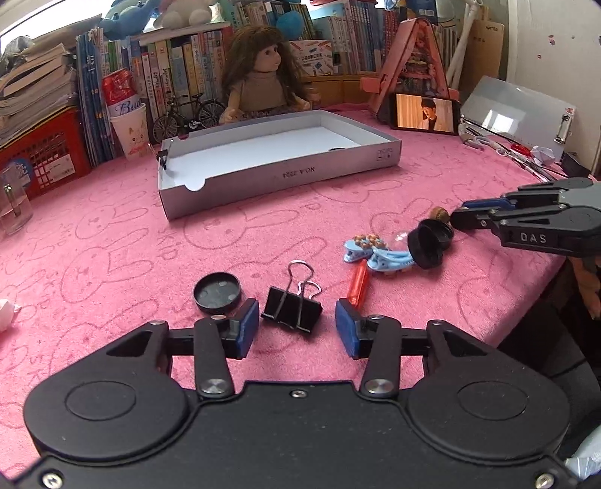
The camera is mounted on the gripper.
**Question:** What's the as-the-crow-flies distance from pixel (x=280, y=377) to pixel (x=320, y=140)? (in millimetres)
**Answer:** 391 mm

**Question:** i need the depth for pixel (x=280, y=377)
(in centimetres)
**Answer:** 14.0 cm

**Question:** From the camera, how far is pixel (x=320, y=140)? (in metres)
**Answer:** 0.448 m

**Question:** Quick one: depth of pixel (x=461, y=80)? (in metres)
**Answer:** 0.705 m

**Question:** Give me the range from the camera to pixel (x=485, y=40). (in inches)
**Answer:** 22.0 in

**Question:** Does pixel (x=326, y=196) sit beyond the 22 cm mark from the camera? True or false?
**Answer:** True

